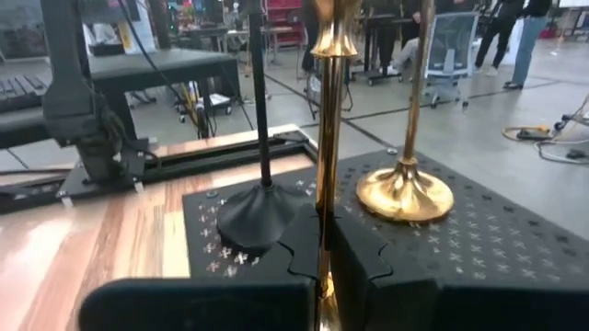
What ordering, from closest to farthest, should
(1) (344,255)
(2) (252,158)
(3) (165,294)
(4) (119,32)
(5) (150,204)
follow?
(3) (165,294) → (1) (344,255) → (5) (150,204) → (2) (252,158) → (4) (119,32)

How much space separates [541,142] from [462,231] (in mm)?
2994

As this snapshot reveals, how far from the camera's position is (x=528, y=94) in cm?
357.2

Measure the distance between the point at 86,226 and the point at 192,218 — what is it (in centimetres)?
31.3

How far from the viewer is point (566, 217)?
1.59 meters

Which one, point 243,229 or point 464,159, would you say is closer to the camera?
point 243,229

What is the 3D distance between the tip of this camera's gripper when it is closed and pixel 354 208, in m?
0.10

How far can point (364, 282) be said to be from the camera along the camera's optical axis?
0.06 metres

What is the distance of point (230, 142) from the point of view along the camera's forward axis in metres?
0.66

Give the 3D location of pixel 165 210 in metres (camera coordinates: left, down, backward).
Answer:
(0.194, 0.066, -0.450)

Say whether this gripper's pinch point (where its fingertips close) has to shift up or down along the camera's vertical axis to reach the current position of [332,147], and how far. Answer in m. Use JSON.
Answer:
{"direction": "up", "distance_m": 0.025}

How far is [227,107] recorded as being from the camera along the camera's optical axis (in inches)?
139.35

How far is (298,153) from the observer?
1.967 ft

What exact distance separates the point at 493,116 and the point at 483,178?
4.619ft

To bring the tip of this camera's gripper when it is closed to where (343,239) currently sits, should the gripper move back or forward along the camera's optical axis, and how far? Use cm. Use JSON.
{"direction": "back", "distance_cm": 3.3}

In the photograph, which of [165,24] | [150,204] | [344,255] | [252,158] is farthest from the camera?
[165,24]

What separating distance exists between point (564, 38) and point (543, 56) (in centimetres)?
53.0

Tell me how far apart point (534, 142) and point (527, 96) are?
56.94 inches

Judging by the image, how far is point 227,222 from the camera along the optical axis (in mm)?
187

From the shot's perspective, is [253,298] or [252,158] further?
[252,158]

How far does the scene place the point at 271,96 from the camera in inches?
159.33

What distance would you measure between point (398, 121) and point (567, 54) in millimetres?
4626

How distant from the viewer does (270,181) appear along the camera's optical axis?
19.3cm

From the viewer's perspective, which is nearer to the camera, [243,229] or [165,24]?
[243,229]

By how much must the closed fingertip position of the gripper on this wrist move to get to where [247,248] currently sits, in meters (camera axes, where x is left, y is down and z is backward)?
(0.037, 0.028, -0.062)

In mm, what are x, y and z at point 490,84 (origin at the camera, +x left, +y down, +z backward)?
(-2627, -1107, -3979)

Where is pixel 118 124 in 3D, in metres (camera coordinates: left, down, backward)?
(0.296, -0.071, -0.501)
